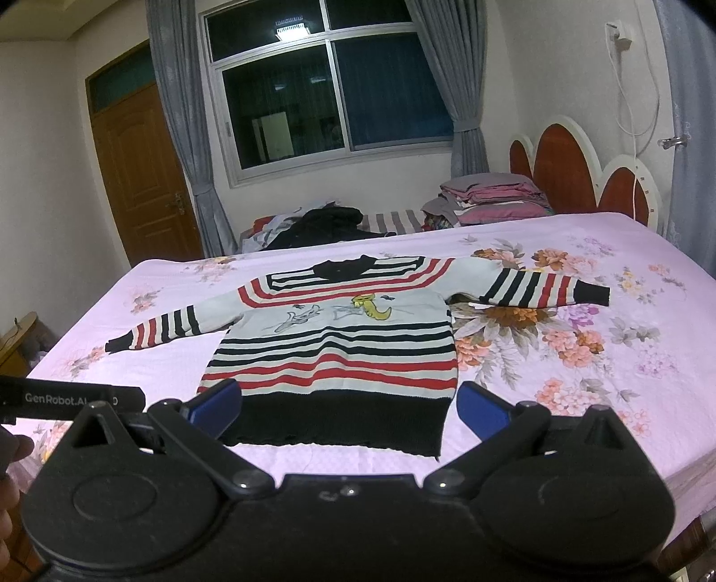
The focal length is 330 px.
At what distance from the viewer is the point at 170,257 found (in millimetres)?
2519

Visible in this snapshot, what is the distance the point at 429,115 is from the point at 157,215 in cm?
224.8

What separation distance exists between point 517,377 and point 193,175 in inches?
93.28

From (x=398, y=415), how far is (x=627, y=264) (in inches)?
26.88

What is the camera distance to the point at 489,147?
2027 mm

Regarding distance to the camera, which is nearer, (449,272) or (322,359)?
(322,359)

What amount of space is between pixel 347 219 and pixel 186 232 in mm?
1431

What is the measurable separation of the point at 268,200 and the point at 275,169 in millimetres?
239

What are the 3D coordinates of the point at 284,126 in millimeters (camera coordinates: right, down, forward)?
(-480, -1294, 2126)

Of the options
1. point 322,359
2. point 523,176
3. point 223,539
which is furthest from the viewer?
point 523,176

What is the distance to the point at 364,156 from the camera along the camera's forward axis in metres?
2.17

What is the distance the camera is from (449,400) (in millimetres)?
422

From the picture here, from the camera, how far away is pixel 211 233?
2.27 metres

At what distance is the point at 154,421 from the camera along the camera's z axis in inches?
2.95

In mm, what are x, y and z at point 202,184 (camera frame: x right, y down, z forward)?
(-1068, -872, 2120)

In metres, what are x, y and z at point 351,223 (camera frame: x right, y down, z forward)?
(0.000, -0.465, 1.851)

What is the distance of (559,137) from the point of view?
1.30 m

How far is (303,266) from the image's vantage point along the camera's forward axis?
903 mm

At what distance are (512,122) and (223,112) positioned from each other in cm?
209.0

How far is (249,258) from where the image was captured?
3.351ft

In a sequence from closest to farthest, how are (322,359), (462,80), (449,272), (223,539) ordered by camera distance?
(223,539)
(322,359)
(449,272)
(462,80)

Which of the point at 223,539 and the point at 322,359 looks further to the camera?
the point at 322,359
